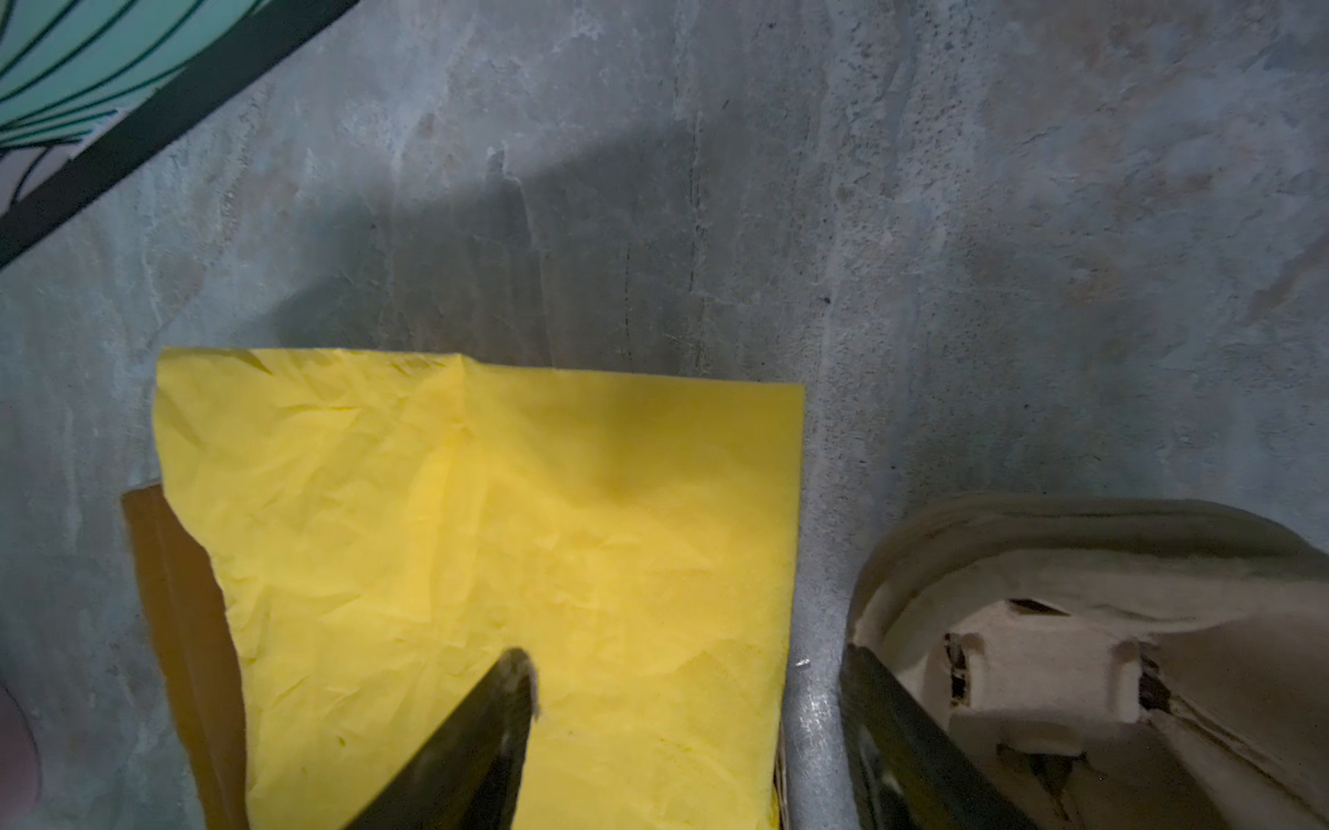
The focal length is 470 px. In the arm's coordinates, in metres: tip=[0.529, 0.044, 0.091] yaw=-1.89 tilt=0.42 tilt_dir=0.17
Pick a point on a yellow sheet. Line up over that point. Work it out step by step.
Yellow sheet: at (502, 504)
Spot straight below the gripper: (698, 617)
Offset right in the picture ≈ -0.057 m
Offset up in the picture ≈ 0.022 m
Picture right, in the arm's axes = (cos(yaw), sin(yaw)) = (cos(-1.89), sin(-1.89)) = (-0.314, -0.949)
Picture up, in the arm's axes = (-sin(yaw), cos(yaw)) = (0.949, -0.314)
Move = offset right × picture right + offset up × picture up = -0.057 × (-0.314, -0.949) + 0.022 × (0.949, -0.314) = (0.039, 0.047) m
New position = tip + move = (0.529, 0.044) + (0.039, 0.047) = (0.568, 0.091) m
Distance to move = √(0.039² + 0.047²) = 0.061 m
Lined up already (within 0.02 m)? 0.061 ≥ 0.02, so no
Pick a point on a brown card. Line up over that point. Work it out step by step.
Brown card: at (180, 611)
Spot straight below the gripper: (698, 617)
Offset right in the picture ≈ -0.191 m
Offset up in the picture ≈ -0.025 m
Picture right, in the arm's axes = (cos(yaw), sin(yaw)) = (cos(-1.89), sin(-1.89)) = (-0.314, -0.949)
Picture up, in the arm's axes = (-sin(yaw), cos(yaw)) = (0.949, -0.314)
Move = offset right × picture right + offset up × picture up = -0.191 × (-0.314, -0.949) + (-0.025) × (0.949, -0.314) = (0.036, 0.189) m
New position = tip + move = (0.529, 0.044) + (0.036, 0.189) = (0.565, 0.233) m
Distance to move = √(0.036² + 0.189²) = 0.192 m
Lined up already (within 0.02 m)? 0.192 ≥ 0.02, so no
